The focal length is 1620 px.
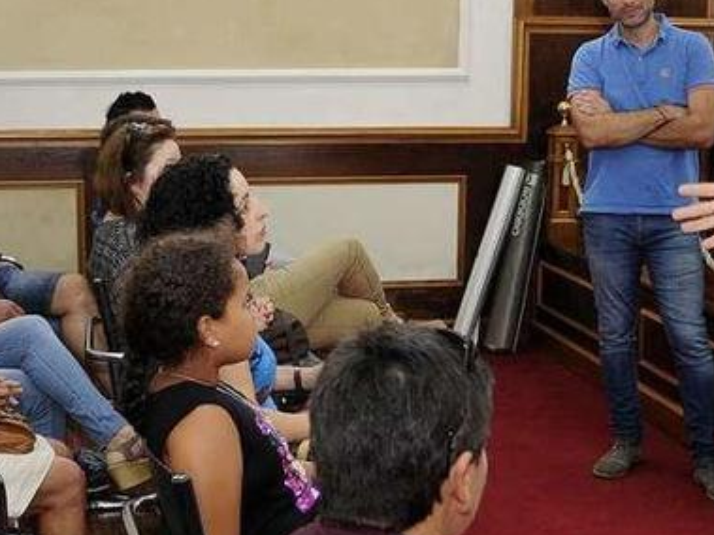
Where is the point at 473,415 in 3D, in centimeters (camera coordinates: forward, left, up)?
(179, -13, -16)

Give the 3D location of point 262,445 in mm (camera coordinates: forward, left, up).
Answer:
(2724, 159, -300)

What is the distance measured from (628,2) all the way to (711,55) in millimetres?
321

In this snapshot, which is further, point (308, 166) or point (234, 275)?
point (308, 166)

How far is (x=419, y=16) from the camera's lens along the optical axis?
670cm

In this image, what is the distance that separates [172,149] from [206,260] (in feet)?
5.84

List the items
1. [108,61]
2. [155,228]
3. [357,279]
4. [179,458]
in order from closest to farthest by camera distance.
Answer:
[179,458] → [155,228] → [357,279] → [108,61]

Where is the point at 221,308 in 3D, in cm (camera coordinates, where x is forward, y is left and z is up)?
(276, 23, -7)

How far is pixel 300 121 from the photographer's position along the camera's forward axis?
21.9 ft

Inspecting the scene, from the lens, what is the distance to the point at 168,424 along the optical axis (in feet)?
8.66

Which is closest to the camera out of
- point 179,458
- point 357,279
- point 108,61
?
point 179,458

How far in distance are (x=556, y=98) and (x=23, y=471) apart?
388cm

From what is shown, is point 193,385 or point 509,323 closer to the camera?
point 193,385

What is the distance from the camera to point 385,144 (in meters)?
6.75

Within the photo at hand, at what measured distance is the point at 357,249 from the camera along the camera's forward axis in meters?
4.89

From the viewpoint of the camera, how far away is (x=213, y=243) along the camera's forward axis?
2856mm

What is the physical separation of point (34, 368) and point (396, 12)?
2.99 metres

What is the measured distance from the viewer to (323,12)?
6627mm

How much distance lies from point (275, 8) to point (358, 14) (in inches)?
13.5

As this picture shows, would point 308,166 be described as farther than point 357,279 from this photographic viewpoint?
Yes

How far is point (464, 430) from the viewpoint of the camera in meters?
1.77

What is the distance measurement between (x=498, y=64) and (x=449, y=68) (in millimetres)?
204

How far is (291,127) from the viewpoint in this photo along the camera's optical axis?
263 inches
